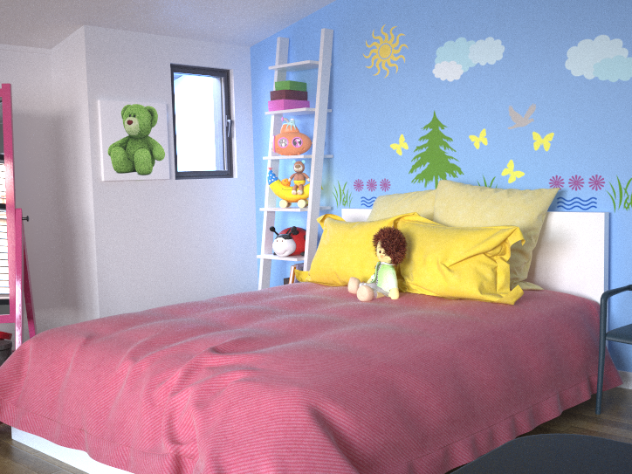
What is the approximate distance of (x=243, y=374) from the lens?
2.26 m

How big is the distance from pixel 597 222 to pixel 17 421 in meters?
2.56

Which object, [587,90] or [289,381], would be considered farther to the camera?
[587,90]

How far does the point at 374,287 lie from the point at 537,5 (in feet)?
5.15

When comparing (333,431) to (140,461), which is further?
(140,461)

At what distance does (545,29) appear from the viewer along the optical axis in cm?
367

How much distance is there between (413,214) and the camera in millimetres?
3658

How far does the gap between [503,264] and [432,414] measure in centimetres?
108

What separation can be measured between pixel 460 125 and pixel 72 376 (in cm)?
234

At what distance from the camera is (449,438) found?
242 cm

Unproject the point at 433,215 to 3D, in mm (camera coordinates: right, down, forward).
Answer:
(585, -108, 3854)

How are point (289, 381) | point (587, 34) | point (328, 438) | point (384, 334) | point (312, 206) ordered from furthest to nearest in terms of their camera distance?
point (312, 206) > point (587, 34) > point (384, 334) > point (289, 381) > point (328, 438)

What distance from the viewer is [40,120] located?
437 centimetres

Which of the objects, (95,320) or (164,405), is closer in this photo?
(164,405)

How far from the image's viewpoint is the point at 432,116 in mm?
4134

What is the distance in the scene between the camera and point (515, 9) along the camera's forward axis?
12.4 ft

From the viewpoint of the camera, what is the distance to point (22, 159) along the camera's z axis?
4.30 metres

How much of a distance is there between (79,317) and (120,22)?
65.7 inches

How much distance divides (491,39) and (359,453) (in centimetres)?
246

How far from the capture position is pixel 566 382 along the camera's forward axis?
3.05 meters

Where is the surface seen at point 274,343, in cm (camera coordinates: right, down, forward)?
(-14, 36, 260)

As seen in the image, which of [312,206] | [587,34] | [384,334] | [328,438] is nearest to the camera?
[328,438]

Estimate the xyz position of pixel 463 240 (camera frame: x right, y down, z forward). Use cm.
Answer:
(63, 2, 331)
